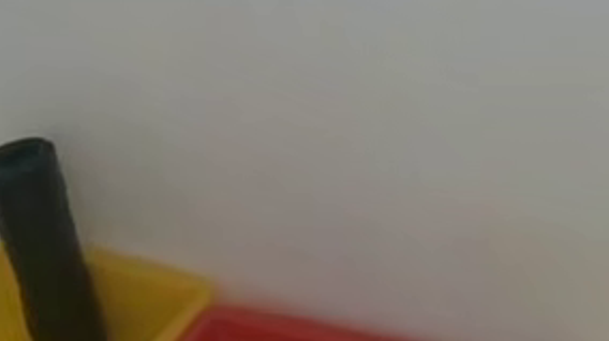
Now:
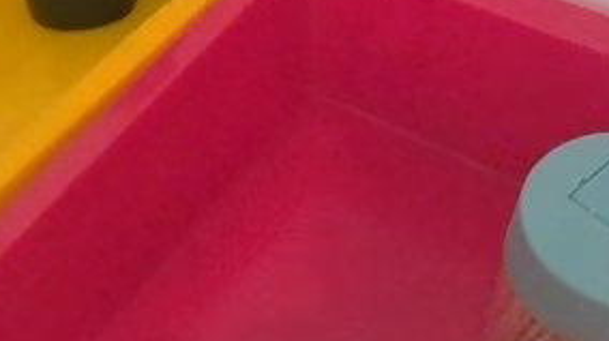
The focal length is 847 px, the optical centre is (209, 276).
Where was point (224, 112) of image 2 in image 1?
out of view
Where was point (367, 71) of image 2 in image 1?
out of view
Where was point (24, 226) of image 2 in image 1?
out of view
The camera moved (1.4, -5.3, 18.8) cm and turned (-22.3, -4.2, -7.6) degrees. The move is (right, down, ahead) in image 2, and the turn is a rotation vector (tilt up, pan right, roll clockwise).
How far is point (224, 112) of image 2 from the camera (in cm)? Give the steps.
Same point in image 1: out of view, so can't triangulate
Estimated depth ~ 27.6 cm
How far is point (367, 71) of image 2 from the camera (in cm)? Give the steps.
Same point in image 1: out of view, so can't triangulate
Estimated depth ~ 29.1 cm
